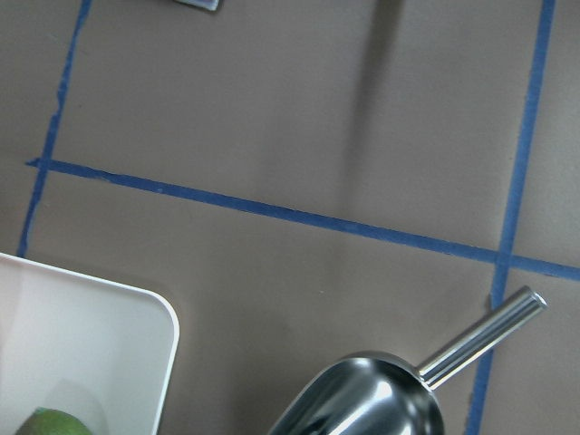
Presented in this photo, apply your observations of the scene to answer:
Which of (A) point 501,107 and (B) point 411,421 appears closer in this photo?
(B) point 411,421

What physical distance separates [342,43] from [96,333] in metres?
0.326

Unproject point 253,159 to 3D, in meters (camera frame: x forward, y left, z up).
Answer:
(0.360, 0.032, 0.049)

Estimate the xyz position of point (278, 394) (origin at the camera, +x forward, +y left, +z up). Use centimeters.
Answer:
(33.9, 1.0, -14.5)

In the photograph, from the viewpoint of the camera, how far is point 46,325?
1.196 feet

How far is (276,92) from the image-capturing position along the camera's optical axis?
14.28 inches

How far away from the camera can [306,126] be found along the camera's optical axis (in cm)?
35.7

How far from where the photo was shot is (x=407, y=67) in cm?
35.0

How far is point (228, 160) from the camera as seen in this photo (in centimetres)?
36.3

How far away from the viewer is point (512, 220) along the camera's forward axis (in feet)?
1.080

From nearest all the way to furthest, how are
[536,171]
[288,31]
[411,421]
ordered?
[411,421] → [536,171] → [288,31]

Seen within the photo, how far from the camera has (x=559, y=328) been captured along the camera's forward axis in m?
0.318

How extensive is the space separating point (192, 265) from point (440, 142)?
0.756 feet

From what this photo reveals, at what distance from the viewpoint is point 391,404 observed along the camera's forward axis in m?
0.298

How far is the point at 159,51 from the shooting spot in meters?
0.379

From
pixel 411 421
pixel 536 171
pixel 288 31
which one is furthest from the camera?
pixel 288 31

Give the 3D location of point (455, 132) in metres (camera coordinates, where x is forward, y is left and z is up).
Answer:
(0.341, -0.134, 0.068)

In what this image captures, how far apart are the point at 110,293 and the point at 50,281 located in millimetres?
57

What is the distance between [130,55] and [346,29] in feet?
0.645

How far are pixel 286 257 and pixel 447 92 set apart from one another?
0.622ft

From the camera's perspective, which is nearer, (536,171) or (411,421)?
(411,421)

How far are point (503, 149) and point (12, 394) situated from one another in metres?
0.462

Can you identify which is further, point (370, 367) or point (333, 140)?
point (333, 140)
